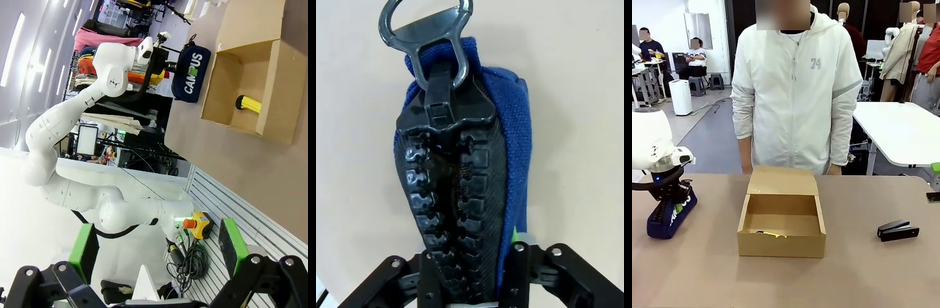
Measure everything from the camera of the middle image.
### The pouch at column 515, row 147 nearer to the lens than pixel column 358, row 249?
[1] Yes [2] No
1

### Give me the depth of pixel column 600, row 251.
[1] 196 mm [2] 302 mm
1

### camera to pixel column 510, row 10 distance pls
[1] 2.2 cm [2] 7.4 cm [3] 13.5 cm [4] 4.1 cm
3

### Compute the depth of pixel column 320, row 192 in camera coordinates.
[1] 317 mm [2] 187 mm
2

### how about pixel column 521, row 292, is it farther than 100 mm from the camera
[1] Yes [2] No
2

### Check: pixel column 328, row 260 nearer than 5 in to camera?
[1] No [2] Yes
1

